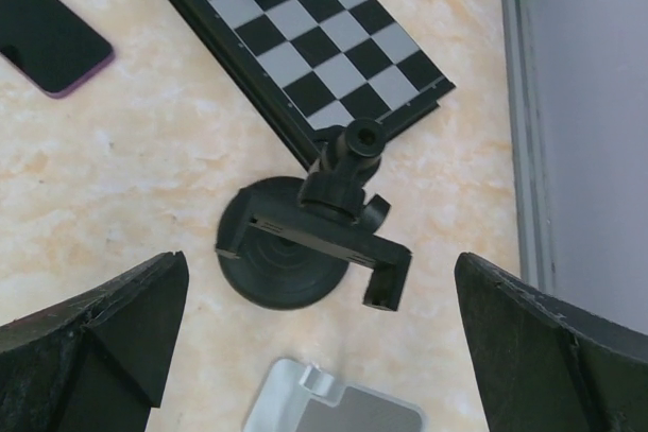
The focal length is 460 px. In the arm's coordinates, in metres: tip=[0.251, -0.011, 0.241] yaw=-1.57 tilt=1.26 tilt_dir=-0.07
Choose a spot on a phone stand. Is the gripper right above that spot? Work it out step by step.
Phone stand: at (308, 217)
Where the gripper would land: (262, 332)
Gap right in the picture ≈ 0.001 m
Gap up in the picture ≈ 0.022 m
Picture right, in the arm's axes = (cos(yaw), sin(yaw)) = (cos(-1.57), sin(-1.57)) = (0.001, -1.000)
Picture up, in the arm's axes = (-sin(yaw), cos(yaw)) = (1.000, 0.001)
Move = gap right × picture right + gap up × picture up = 0.001 × (0.001, -1.000) + 0.022 × (1.000, 0.001) = (0.022, -0.001) m
Target = tip + move = (0.251, -0.011) + (0.022, -0.001) = (0.273, -0.012) m
Distance to move = √(0.022² + (-0.001)²) = 0.022 m
Lined up (within 0.02 m)? 0.022 ≥ 0.02, so no
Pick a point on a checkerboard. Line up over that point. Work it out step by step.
Checkerboard: at (318, 54)
Where the gripper would land: (262, 332)
Gap right in the picture ≈ 0.034 m
Gap up in the picture ≈ 0.239 m
Picture right, in the arm's axes = (cos(yaw), sin(yaw)) = (cos(-1.57), sin(-1.57)) = (0.001, -1.000)
Picture up, in the arm's axes = (-sin(yaw), cos(yaw)) = (1.000, 0.001)
Move = gap right × picture right + gap up × picture up = 0.034 × (0.001, -1.000) + 0.239 × (1.000, 0.001) = (0.239, -0.034) m
Target = tip + move = (0.251, -0.011) + (0.239, -0.034) = (0.490, -0.045) m
Distance to move = √(0.239² + (-0.034)²) = 0.241 m
Lined up to begin with (within 0.02 m)? 0.241 ≥ 0.02, so no
